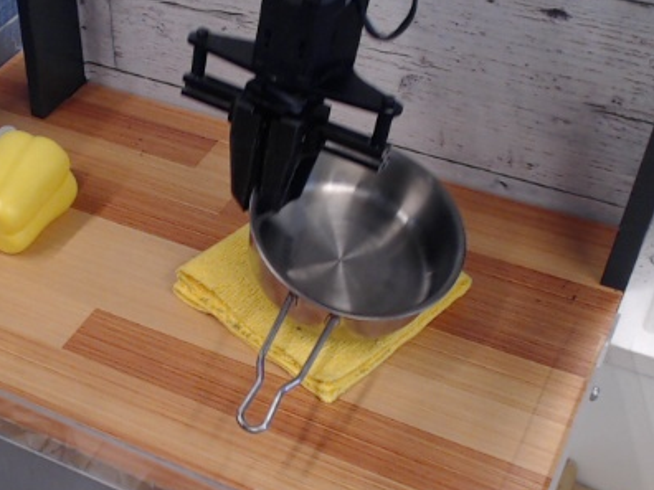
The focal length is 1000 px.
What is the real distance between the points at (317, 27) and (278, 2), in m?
0.019
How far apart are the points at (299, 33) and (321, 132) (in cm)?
4.3
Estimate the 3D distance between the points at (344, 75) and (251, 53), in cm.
4.1
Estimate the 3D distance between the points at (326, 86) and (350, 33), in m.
0.034
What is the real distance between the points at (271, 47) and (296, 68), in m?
0.014
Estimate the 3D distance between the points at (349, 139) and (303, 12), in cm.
5.5
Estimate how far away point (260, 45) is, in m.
0.418
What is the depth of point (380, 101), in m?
0.407
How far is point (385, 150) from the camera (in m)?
0.419
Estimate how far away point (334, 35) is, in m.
0.416
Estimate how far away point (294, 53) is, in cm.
41.1
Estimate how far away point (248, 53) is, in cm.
43.4
